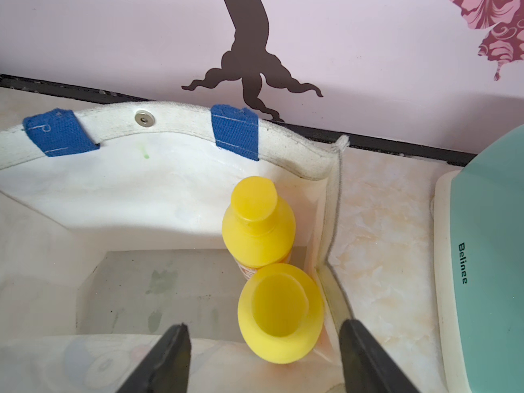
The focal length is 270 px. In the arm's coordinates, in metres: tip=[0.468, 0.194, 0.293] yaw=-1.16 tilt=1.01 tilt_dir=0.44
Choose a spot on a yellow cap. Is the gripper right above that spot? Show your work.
Yellow cap: at (281, 301)
Going straight down, the gripper lands at: (272, 347)
Gap right in the image ~ 0.005 m
Gap up in the image ~ 0.020 m
Image right, in the arm's axes = (cos(yaw), sin(yaw)) = (cos(-1.16), sin(-1.16)) = (0.399, -0.917)
Image up, in the arm's axes = (-sin(yaw), cos(yaw)) = (0.917, 0.399)
Move = gap right * image right + gap up * image up = 0.005 * (0.399, -0.917) + 0.020 * (0.917, 0.399) = (0.020, 0.003) m
New position = tip + move = (0.468, 0.194) + (0.020, 0.003) = (0.488, 0.197) m
Length of the move = sqrt(0.020**2 + 0.003**2) = 0.02022 m
Lined up (within 0.02 m)? 0.02022 >= 0.02, so no
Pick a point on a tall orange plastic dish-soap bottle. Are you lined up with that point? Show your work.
Tall orange plastic dish-soap bottle: at (259, 221)
Going straight down, the gripper lands at: (272, 347)
Gap right in the image ~ -0.006 m
Gap up in the image ~ 0.058 m
Image right, in the arm's axes = (cos(yaw), sin(yaw)) = (cos(-1.16), sin(-1.16)) = (0.399, -0.917)
Image up, in the arm's axes = (-sin(yaw), cos(yaw)) = (0.917, 0.399)
Move = gap right * image right + gap up * image up = -0.006 * (0.399, -0.917) + 0.058 * (0.917, 0.399) = (0.051, 0.029) m
New position = tip + move = (0.468, 0.194) + (0.051, 0.029) = (0.519, 0.223) m
Length of the move = sqrt(0.051**2 + 0.029**2) = 0.059 m
Lined up (within 0.02 m)? 0.059 >= 0.02, so no
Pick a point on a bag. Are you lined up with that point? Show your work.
Bag: at (53, 253)
Going straight down, the gripper lands at: (272, 347)
Gap right in the image ~ -0.235 m
Gap up in the image ~ 0.083 m
Image right, in the arm's axes = (cos(yaw), sin(yaw)) = (cos(-1.16), sin(-1.16)) = (0.399, -0.917)
Image up, in the arm's axes = (-sin(yaw), cos(yaw)) = (0.917, 0.399)
Move = gap right * image right + gap up * image up = -0.235 * (0.399, -0.917) + 0.083 * (0.917, 0.399) = (-0.018, 0.249) m
New position = tip + move = (0.468, 0.194) + (-0.018, 0.249) = (0.450, 0.443) m
Length of the move = sqrt((-0.018)**2 + 0.249**2) = 0.250 m
Lined up (within 0.02 m)? 0.250 >= 0.02, so no
